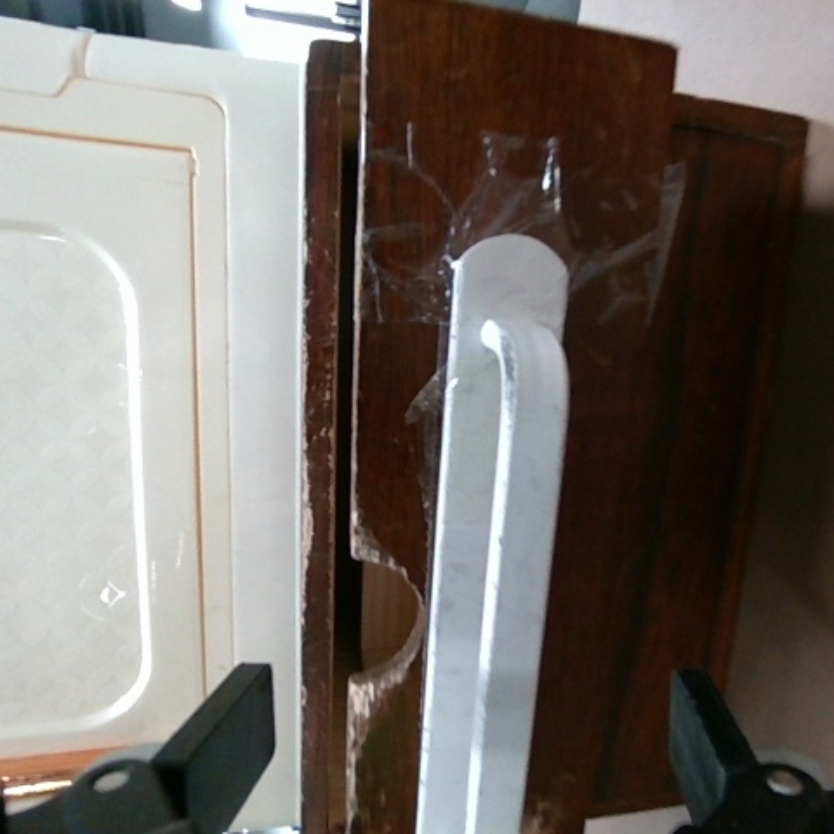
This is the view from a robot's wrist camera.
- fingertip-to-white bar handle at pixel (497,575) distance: 20 mm.
